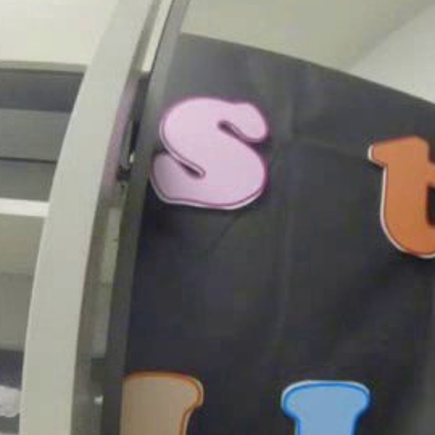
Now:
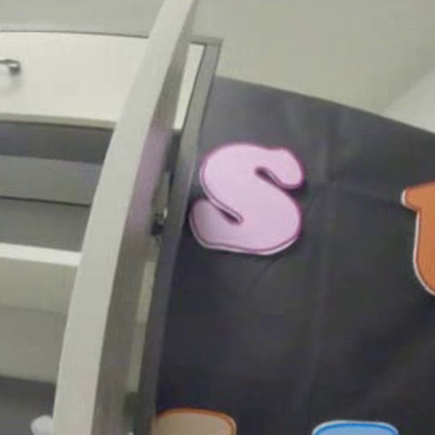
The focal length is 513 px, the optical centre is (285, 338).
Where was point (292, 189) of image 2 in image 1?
[256, 143]
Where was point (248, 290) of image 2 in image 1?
[212, 247]
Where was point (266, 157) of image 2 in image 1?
[230, 111]
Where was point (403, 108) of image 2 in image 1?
[368, 67]
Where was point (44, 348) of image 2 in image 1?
[1, 312]
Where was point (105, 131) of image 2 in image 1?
[74, 75]
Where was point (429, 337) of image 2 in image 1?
[397, 295]
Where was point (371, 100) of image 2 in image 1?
[336, 58]
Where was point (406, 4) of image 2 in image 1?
out of view
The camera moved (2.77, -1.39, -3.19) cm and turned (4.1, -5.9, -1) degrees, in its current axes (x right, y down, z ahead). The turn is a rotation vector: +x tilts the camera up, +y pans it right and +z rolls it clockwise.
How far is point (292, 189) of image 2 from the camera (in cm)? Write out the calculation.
Same point in image 1: (256, 143)
Lens distortion: too large to triangulate
Depth by eye ≈ 85.2 cm
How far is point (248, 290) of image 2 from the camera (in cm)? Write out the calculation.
Same point in image 1: (212, 247)
Lens distortion: too large to triangulate
Depth by eye ≈ 81.1 cm
